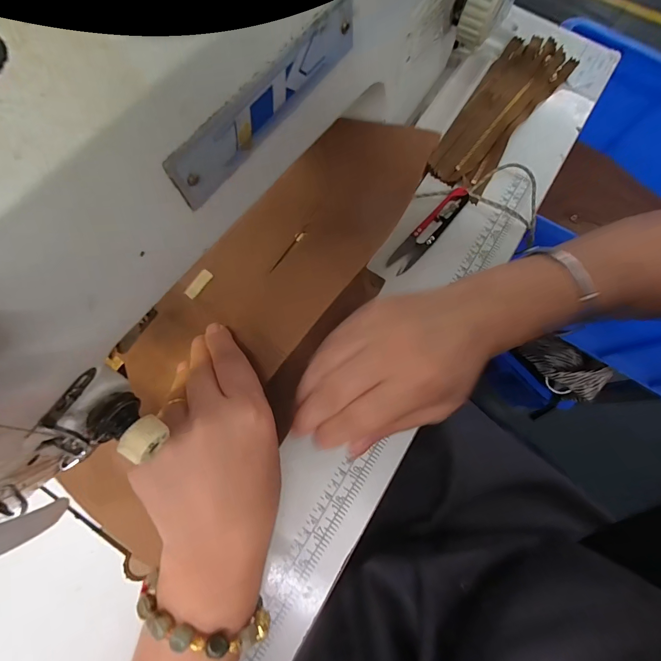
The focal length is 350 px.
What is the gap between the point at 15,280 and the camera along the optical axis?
3.74 inches

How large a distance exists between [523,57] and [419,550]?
0.56m

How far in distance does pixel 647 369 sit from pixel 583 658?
481 millimetres

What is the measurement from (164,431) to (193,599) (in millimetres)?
92

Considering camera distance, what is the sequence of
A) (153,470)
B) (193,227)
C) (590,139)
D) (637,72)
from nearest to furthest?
(193,227) < (153,470) < (637,72) < (590,139)

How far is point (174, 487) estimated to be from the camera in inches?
6.97

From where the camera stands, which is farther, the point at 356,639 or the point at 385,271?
the point at 356,639

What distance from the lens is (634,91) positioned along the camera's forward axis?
0.55 meters

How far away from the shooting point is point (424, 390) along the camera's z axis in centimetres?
17.4

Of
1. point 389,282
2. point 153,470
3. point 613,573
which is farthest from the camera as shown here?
point 389,282

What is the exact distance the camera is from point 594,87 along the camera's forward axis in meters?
0.37

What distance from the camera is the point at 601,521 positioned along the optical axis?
41.3cm

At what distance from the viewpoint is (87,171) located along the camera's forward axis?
97 millimetres

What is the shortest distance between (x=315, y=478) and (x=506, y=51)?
0.48 m

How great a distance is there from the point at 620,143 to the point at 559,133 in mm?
396

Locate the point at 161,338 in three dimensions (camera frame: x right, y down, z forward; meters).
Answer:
(-0.143, 0.007, 0.295)

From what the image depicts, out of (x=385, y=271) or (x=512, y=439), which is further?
(x=512, y=439)

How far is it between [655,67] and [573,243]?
0.38 metres

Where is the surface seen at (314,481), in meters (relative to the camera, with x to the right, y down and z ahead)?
(-0.012, 0.119, 0.274)

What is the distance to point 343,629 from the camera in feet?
1.23

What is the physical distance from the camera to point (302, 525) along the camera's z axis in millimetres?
265

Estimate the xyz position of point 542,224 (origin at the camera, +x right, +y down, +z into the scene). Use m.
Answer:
(0.254, -0.127, 0.417)

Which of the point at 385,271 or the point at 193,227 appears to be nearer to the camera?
the point at 193,227
